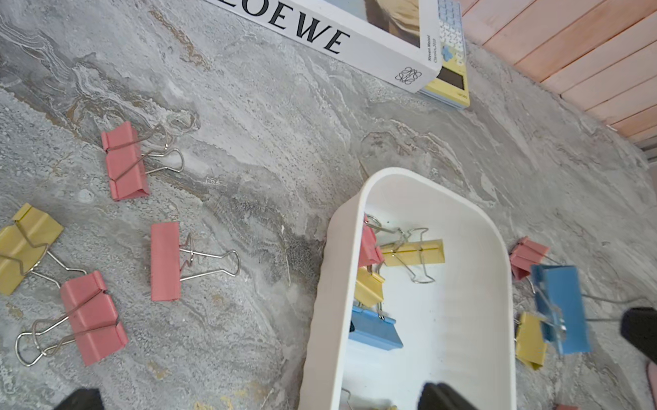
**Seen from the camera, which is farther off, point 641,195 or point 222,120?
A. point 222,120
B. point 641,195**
B

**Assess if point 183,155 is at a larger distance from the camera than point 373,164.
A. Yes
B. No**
B

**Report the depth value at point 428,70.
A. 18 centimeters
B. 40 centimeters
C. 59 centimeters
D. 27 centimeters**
B

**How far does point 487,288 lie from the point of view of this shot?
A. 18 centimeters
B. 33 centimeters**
B

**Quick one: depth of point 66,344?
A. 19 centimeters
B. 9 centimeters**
A

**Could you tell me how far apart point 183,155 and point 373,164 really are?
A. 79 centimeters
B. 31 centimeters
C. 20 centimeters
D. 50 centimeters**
C

